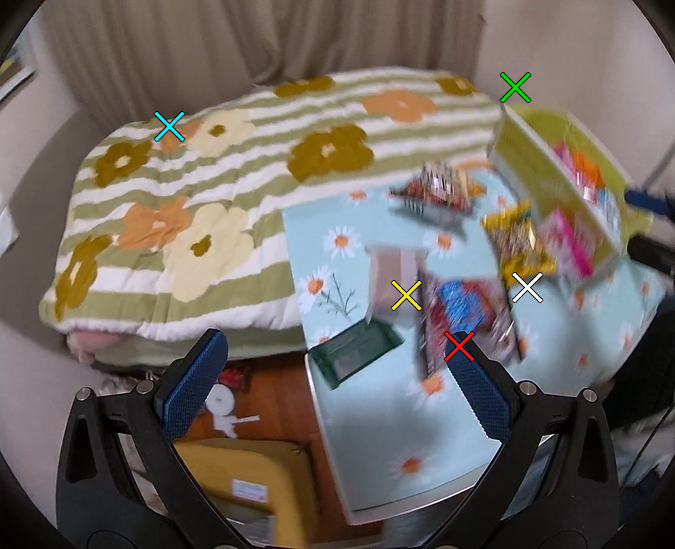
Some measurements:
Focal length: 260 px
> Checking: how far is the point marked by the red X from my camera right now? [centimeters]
9.5 centimetres.
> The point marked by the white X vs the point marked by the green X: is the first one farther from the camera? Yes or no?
No.
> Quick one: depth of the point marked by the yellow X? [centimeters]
27.7 centimetres.
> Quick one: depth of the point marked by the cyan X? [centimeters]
94.5 centimetres.
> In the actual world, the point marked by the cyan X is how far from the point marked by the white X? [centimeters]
143.6 centimetres.
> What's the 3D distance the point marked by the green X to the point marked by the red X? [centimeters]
142.9 centimetres.
